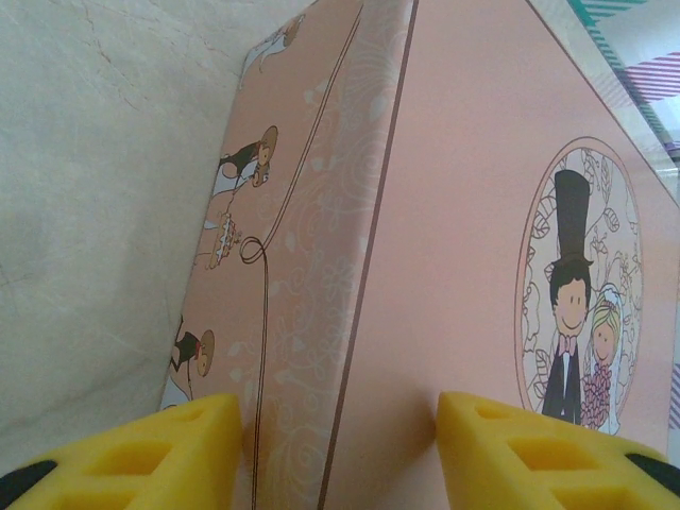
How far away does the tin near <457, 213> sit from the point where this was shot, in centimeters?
The tin near <457, 213> sits about 9.9cm away.
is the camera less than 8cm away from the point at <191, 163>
nope
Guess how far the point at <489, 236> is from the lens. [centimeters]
It's 10.8cm away.
